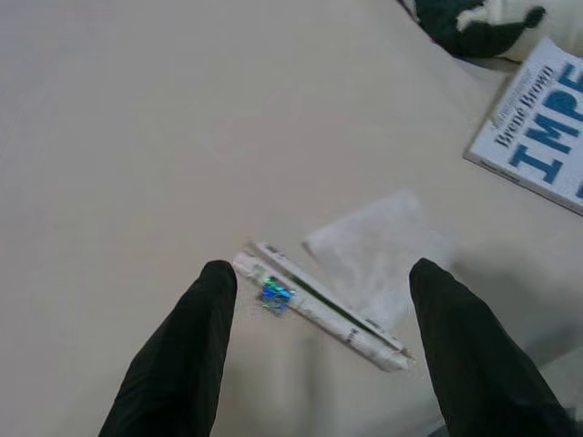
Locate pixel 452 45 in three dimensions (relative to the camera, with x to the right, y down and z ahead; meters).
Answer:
(0.170, -0.186, 0.398)

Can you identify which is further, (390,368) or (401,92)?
(401,92)

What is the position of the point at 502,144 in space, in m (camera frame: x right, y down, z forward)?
(0.186, -0.066, 0.331)

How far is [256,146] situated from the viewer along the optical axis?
1.108 feet

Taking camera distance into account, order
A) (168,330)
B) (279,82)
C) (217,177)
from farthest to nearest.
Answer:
(279,82), (217,177), (168,330)

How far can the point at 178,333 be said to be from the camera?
7.1 cm

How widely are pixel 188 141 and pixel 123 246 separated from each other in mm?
111

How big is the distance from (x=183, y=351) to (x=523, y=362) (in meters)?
0.061

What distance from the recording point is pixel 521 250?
29.3 cm

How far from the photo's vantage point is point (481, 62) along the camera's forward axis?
398 mm

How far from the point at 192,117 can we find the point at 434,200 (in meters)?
0.234

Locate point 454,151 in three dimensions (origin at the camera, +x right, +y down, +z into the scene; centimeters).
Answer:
(14.5, -6.0, 33.9)

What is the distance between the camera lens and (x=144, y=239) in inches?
11.41

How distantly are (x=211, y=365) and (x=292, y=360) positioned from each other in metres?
0.187

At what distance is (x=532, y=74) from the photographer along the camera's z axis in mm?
349

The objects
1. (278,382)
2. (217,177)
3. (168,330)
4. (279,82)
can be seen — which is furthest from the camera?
(279,82)

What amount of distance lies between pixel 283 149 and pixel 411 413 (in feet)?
0.748

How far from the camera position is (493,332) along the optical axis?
0.232ft

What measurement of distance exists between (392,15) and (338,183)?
253 millimetres

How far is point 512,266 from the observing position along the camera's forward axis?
0.939 feet

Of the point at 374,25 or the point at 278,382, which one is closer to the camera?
the point at 278,382

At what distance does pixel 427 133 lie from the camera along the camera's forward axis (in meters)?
0.348
